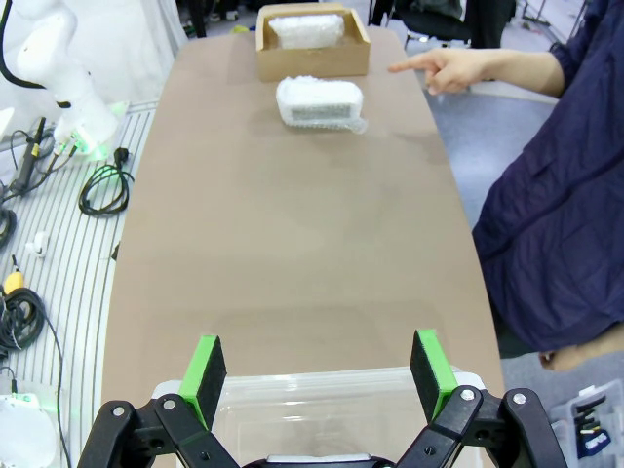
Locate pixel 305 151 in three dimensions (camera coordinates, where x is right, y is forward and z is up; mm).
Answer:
(-13, 638, 165)

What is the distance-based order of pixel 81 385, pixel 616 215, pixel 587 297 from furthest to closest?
pixel 81 385 → pixel 587 297 → pixel 616 215

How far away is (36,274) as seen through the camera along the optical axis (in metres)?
0.68

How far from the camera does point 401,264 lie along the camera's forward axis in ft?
1.74

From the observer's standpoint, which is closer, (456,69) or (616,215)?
(616,215)

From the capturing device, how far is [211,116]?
693mm

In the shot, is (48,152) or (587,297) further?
(48,152)

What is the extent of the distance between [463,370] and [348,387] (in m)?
0.17

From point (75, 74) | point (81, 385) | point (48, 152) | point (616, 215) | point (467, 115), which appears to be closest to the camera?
point (616, 215)

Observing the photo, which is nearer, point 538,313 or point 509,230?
point 538,313

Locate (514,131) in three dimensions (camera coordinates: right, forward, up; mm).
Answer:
(1276, 1926, 700)

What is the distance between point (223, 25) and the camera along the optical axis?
243.8 cm

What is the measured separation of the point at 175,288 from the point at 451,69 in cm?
55.4

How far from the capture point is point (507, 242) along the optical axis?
1.964 ft

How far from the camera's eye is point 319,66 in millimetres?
715

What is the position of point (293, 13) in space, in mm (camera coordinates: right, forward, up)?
(-46, 750, 563)

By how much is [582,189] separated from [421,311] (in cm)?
30.4

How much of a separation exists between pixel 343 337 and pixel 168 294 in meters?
0.27

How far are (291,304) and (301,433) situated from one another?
0.18m

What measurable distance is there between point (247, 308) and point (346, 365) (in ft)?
0.53

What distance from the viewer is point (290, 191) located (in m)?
0.60

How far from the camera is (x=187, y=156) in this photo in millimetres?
642

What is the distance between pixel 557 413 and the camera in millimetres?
1120
